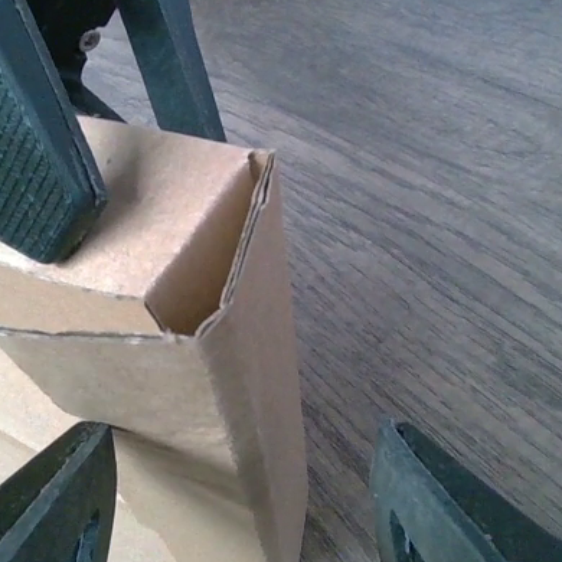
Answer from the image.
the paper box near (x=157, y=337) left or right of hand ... left
